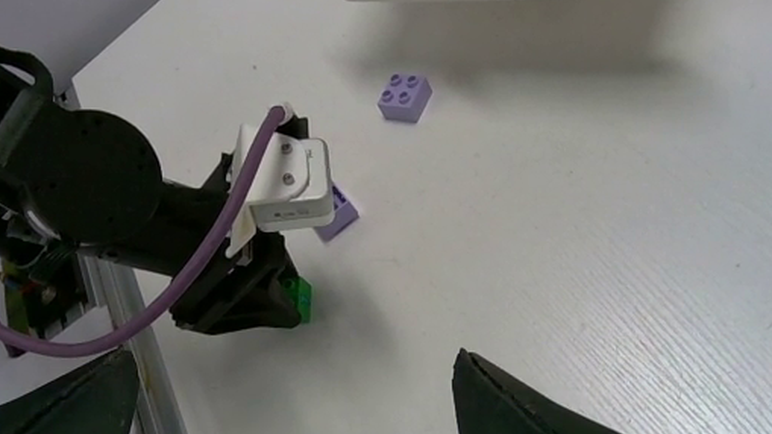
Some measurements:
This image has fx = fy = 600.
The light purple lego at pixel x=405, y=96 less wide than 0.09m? Yes.
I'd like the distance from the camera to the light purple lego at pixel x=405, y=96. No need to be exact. Approx. 0.48m.
